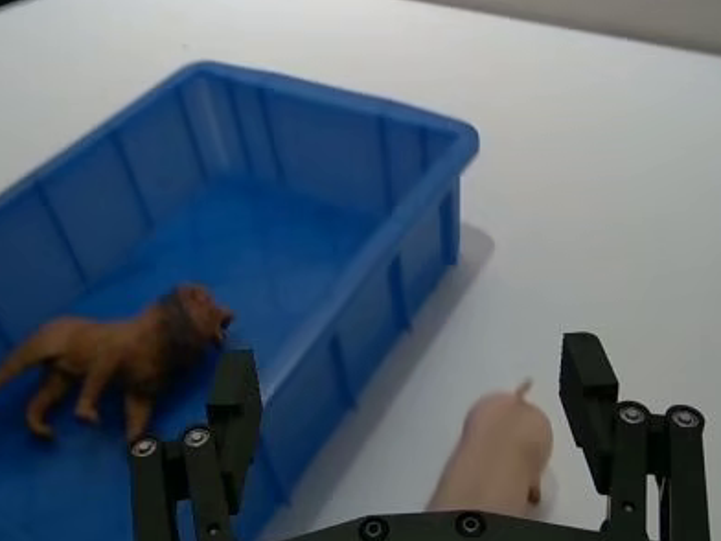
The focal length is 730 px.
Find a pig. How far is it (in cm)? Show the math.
Position in the image: (499, 457)
Endpoints: (461, 437), (542, 472)
Span in pixels = √((542 - 461)² + (472 - 437)²) = 88 px
Real span ≈ 2.9 cm
Distance from the camera = focal length · real span / span in pixels = 730 · 2.9 / 88 = 24.1 cm
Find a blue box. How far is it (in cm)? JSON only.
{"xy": [295, 195], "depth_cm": 40.8}
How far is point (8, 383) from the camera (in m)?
0.320
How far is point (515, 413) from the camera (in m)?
0.242
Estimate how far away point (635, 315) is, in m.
0.328
